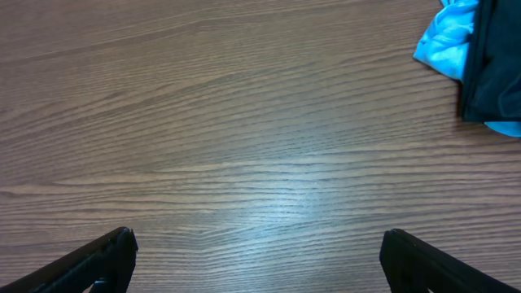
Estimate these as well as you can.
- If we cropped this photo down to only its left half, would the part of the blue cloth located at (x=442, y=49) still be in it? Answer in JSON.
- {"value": "no"}
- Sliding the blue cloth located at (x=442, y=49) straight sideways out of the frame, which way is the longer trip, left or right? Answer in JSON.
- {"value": "left"}
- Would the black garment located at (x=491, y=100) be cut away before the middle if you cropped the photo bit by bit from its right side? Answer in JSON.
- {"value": "yes"}
